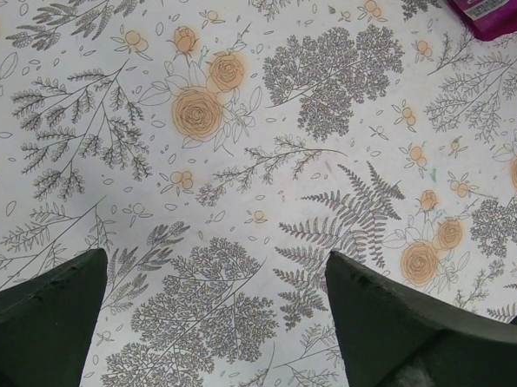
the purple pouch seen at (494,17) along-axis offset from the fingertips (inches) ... 10
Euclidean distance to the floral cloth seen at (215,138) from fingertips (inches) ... 6
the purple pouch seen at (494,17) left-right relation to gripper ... right
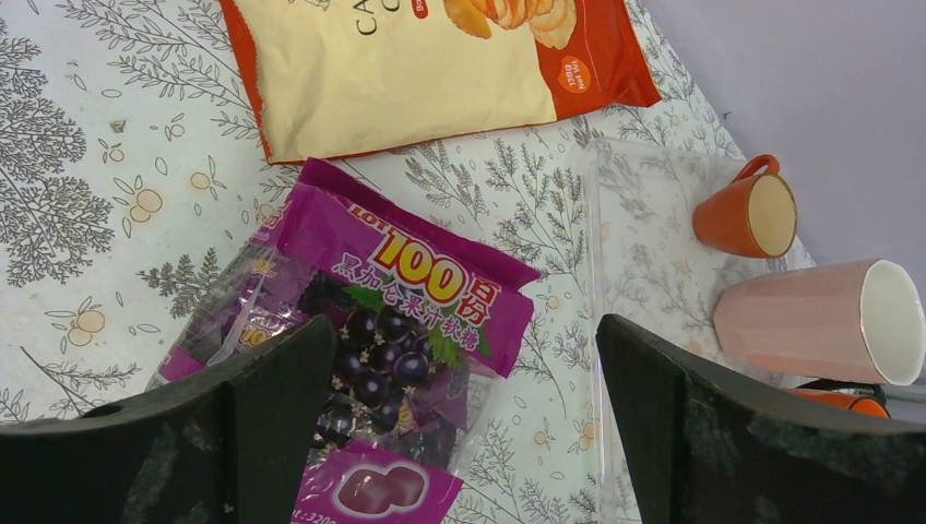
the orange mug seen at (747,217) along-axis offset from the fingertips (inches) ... 6
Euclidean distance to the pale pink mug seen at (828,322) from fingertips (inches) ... 11
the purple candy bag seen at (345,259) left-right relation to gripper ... left
